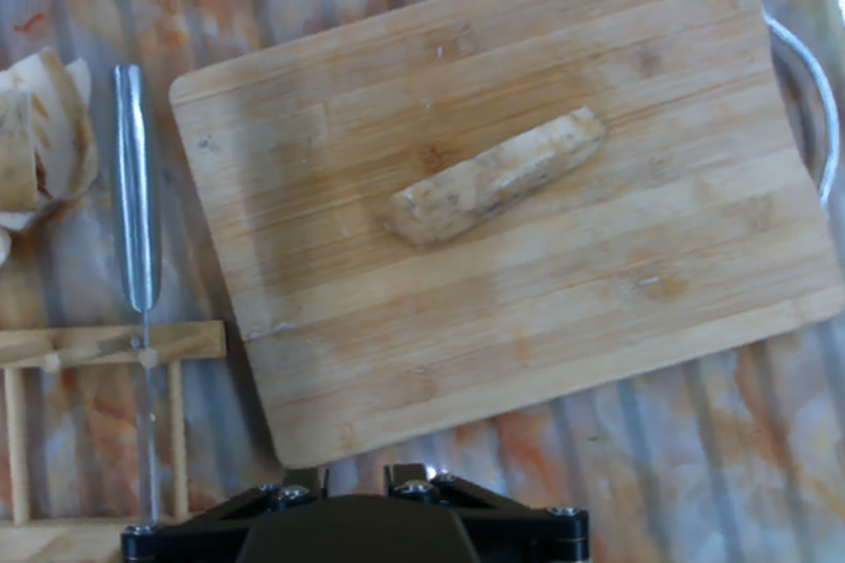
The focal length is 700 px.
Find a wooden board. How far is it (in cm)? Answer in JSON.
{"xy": [662, 263], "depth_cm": 40.1}
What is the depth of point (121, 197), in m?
0.34
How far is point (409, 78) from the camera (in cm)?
40.6
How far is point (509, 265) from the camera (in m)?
0.40
